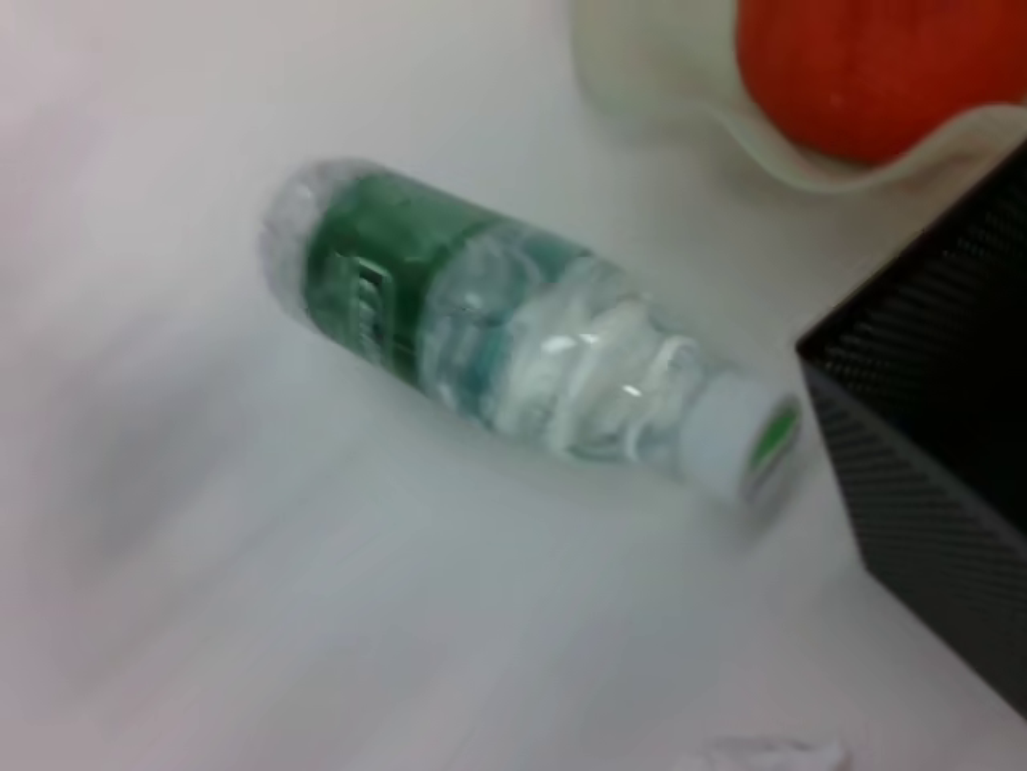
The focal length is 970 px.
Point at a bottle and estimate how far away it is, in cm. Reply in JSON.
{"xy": [499, 336], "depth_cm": 25.9}
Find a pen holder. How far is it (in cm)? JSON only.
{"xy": [947, 484], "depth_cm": 14.9}
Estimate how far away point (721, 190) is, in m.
0.323
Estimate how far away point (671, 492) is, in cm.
27.5
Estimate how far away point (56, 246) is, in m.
0.454
